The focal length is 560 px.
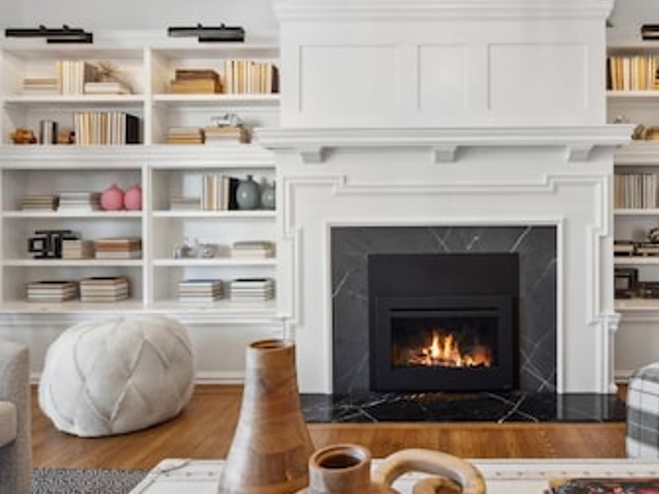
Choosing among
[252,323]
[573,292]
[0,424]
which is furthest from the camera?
[252,323]

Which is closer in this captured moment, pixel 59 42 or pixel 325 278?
pixel 325 278

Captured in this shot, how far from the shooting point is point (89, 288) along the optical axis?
3846 millimetres

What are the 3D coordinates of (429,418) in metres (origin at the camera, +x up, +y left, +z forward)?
(-0.83, -0.50, 2.73)

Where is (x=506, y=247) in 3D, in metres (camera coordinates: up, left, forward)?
(0.00, -0.98, 2.96)

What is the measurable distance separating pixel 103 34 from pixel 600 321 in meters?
3.43

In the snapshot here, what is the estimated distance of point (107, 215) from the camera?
3.82 meters

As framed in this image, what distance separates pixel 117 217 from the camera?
3884 mm

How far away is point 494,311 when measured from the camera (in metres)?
2.99

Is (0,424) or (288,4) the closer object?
(0,424)

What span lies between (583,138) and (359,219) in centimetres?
126

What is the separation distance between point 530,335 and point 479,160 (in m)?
1.00

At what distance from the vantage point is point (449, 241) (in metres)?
3.03

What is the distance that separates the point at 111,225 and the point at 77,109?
79 cm

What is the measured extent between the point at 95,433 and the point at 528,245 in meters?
2.28

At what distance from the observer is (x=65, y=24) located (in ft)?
13.1

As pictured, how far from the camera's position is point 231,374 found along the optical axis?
3.54 metres

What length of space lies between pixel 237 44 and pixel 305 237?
1.40 meters

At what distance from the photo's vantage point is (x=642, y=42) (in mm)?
3139

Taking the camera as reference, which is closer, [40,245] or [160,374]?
[160,374]

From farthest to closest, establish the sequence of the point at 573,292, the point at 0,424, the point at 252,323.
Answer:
the point at 252,323 > the point at 573,292 > the point at 0,424

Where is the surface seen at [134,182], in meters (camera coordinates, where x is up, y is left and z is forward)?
(0.43, 1.22, 4.01)

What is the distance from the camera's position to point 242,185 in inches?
144
